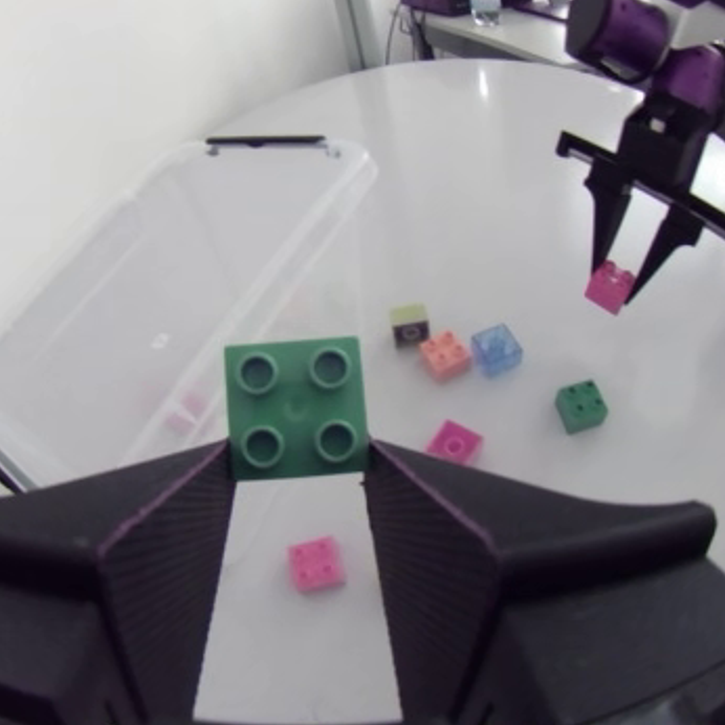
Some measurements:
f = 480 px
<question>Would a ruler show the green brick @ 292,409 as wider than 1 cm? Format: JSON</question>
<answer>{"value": true}</answer>
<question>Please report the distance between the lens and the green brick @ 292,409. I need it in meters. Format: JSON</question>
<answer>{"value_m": 0.105}</answer>
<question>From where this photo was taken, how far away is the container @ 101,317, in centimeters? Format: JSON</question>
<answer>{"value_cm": 34.5}</answer>
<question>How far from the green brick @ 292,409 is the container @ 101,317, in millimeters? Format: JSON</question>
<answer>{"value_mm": 285}</answer>
